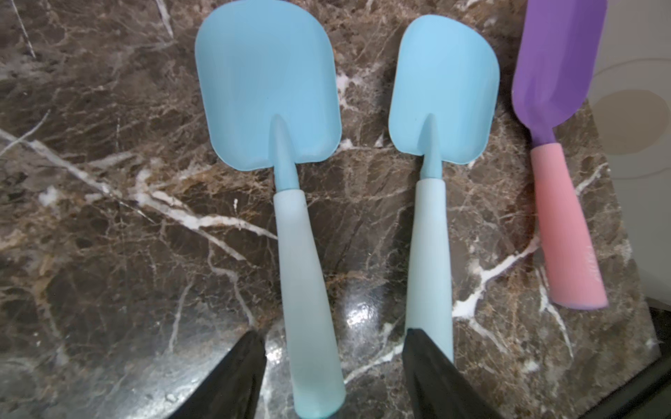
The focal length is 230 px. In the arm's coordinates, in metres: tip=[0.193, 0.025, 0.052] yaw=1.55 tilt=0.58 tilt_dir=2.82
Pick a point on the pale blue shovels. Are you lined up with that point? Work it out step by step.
Pale blue shovels: at (268, 90)
Going straight down, the gripper lands at: (327, 321)
Gap right in the image ≈ -0.032 m
Gap up in the image ≈ 0.112 m
Image right, in the arm's axes = (cos(yaw), sin(yaw)) = (cos(1.55), sin(1.55)) = (0.021, 1.000)
Image up, in the arm's axes = (-sin(yaw), cos(yaw)) = (-1.000, 0.021)
Move = gap right × image right + gap up × image up = -0.032 × (0.021, 1.000) + 0.112 × (-1.000, 0.021) = (-0.113, -0.030) m
Target = tip + move = (0.193, 0.025) + (-0.113, -0.030) = (0.080, -0.005) m
Distance to move = √((-0.113)² + (-0.030)²) = 0.117 m
Lined up (within 0.02 m)? 0.117 ≥ 0.02, so no
